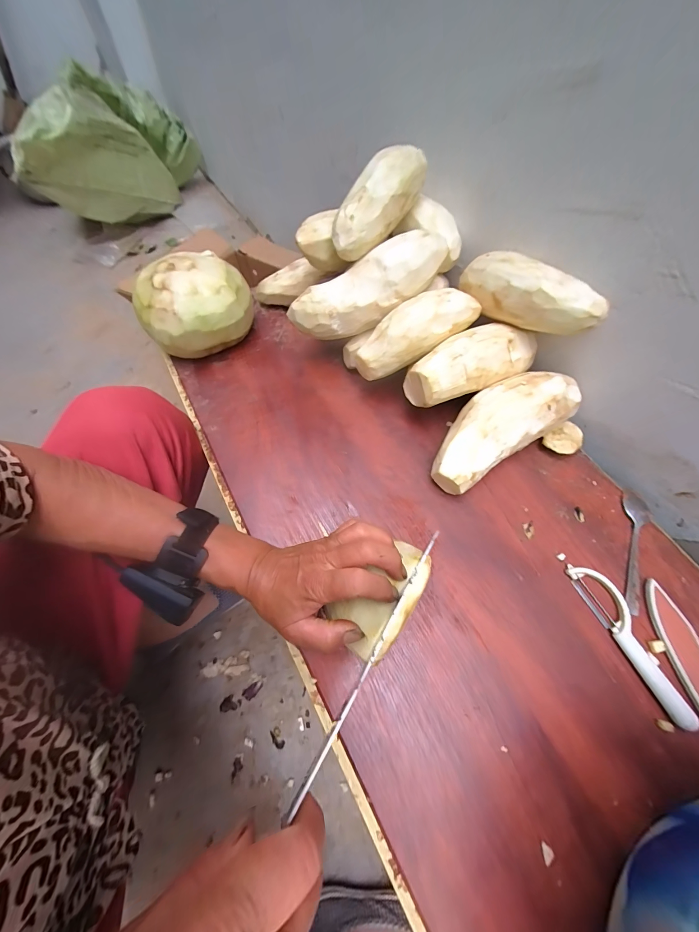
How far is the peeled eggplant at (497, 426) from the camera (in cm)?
35.4
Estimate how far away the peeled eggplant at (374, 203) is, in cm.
35.4
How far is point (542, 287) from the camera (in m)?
0.315
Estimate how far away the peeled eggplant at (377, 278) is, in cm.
37.2
